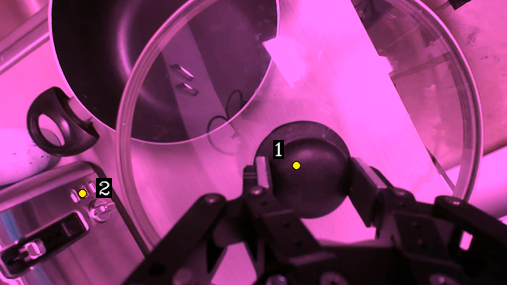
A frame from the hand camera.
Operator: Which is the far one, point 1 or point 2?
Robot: Point 2 is the farther one.
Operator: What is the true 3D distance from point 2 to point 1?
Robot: Estimated: 379 millimetres.
